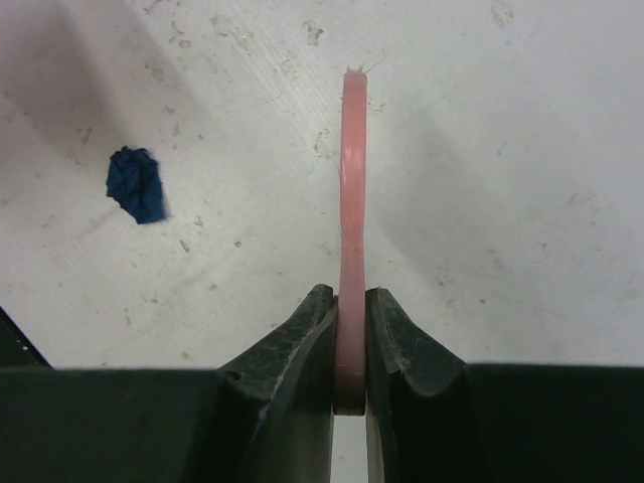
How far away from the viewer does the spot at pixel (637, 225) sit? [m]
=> About 0.370 m.
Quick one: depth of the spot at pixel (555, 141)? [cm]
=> 36.6 cm from the camera.
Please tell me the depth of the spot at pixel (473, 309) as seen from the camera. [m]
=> 0.382 m from the camera.
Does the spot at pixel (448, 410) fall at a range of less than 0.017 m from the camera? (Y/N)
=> N
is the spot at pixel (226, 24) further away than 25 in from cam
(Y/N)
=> N
